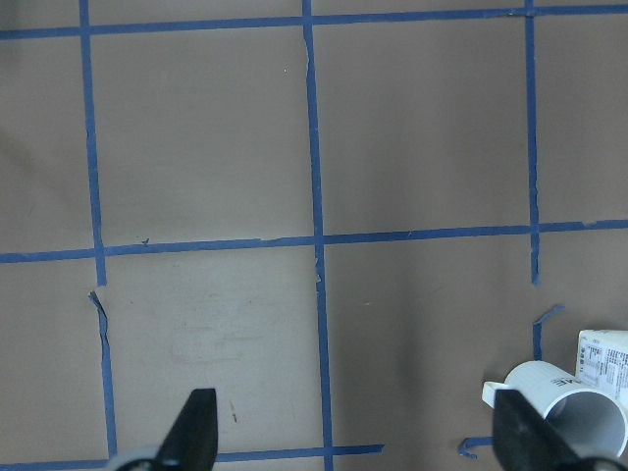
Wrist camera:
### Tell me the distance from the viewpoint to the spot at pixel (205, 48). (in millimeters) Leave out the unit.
488

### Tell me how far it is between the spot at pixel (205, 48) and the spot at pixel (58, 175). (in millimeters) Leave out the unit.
209

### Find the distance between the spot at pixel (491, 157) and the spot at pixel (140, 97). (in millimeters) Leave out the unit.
386

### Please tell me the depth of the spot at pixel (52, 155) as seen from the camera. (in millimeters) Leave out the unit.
489

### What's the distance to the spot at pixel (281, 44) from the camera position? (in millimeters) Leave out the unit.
490

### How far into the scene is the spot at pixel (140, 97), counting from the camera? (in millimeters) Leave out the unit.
489

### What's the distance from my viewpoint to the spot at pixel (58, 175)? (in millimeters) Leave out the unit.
490

